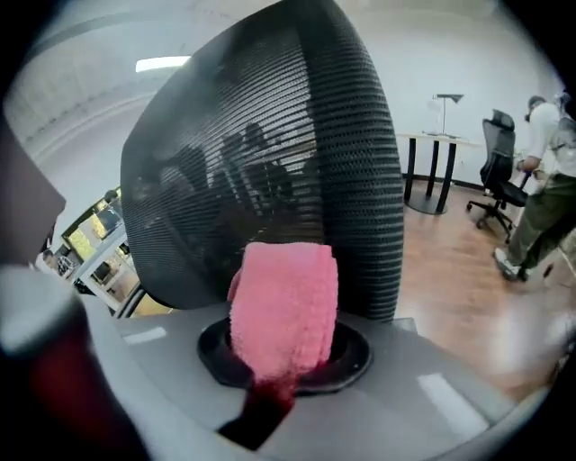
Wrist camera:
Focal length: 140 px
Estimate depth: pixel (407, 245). About 833 millimetres
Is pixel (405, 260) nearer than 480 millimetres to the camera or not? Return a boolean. False
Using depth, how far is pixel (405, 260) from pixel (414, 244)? About 193 millimetres
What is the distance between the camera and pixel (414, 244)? About 814 millimetres
